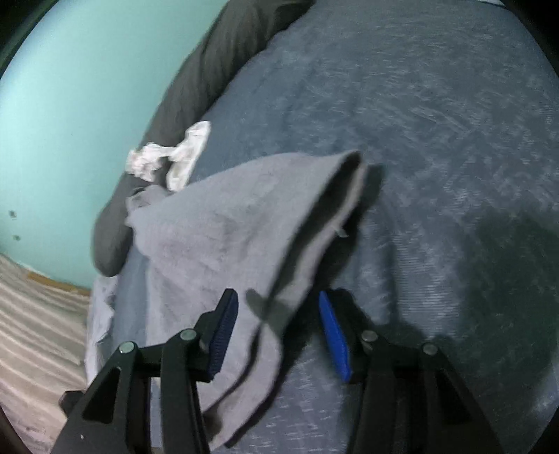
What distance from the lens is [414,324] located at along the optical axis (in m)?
0.08

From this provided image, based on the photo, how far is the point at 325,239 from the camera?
0.12 metres

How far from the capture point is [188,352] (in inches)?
2.57

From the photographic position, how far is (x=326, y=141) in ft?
0.52

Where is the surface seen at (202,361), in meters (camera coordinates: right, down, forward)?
(-0.028, 0.044, 0.065)

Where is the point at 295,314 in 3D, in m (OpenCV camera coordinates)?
(0.011, 0.047, 0.129)

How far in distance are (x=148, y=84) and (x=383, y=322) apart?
3.857 ft

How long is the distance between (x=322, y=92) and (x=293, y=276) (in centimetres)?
19.3

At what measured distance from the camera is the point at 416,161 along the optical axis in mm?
97

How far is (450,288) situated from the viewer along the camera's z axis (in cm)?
6.9

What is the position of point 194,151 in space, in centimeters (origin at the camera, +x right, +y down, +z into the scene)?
(-23.0, -24.1, 51.7)

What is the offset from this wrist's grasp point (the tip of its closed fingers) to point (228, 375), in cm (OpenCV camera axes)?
(-4.1, 7.2, 1.3)

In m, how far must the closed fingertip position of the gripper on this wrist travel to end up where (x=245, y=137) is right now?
0.25

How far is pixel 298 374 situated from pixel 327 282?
2.35 inches

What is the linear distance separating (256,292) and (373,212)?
8.8 centimetres

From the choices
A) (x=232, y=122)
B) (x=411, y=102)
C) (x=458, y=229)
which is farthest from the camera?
(x=232, y=122)

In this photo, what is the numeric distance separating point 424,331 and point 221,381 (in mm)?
153

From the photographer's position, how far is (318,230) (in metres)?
0.12

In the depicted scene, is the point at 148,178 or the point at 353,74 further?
the point at 148,178

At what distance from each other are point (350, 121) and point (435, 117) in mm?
70

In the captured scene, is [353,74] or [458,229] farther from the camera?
[353,74]

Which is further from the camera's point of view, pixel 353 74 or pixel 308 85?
pixel 308 85

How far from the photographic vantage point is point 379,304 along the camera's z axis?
9.3cm

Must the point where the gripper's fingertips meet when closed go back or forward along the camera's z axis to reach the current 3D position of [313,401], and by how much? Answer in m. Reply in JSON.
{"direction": "back", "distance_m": 0.032}

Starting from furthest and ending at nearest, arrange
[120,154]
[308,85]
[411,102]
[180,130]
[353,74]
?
1. [120,154]
2. [180,130]
3. [308,85]
4. [353,74]
5. [411,102]

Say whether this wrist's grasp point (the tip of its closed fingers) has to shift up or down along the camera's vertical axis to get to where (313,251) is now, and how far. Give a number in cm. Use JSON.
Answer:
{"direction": "up", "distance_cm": 3.0}

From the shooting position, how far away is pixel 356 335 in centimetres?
7.4
